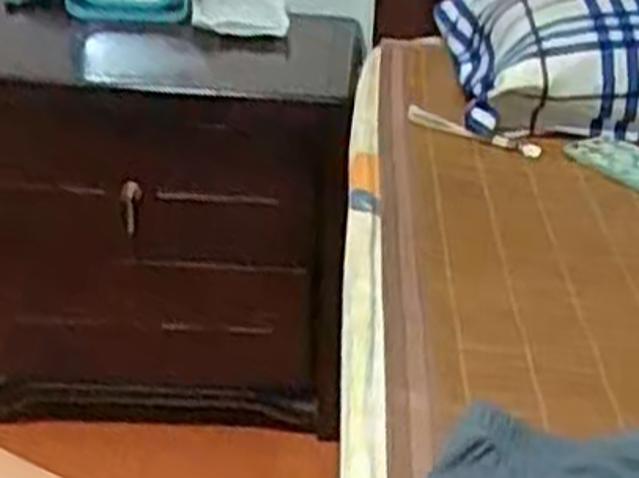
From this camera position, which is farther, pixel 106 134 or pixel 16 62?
pixel 16 62

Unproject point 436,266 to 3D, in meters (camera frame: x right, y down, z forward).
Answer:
(0.097, 0.023, 0.885)

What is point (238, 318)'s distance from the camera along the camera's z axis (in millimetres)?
1363

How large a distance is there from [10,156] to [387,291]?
1.960 feet

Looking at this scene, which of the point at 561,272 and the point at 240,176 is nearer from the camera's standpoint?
the point at 561,272

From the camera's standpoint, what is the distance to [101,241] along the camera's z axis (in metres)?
1.326

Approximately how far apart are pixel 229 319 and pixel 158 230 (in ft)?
0.474

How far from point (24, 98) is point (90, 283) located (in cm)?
25.1

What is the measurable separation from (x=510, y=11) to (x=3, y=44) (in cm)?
72.5

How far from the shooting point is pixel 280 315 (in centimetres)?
134.6

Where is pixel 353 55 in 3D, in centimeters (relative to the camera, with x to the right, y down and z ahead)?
(4.7, -23.5, 141.8)

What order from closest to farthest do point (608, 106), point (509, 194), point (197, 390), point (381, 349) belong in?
1. point (381, 349)
2. point (509, 194)
3. point (608, 106)
4. point (197, 390)

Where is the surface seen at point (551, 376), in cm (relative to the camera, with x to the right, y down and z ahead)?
(16.0, 9.5, 72.3)

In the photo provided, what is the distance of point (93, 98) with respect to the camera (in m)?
1.274

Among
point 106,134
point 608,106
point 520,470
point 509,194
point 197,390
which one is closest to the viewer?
point 520,470

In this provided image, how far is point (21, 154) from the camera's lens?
4.127 feet

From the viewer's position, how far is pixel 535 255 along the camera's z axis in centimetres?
86.6

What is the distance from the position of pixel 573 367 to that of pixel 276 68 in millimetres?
788

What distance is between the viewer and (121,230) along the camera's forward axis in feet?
4.316

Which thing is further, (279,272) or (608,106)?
(279,272)

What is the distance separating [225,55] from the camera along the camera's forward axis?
56.62 inches

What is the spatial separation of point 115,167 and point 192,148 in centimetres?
8.9

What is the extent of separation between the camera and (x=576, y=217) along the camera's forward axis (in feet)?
3.077
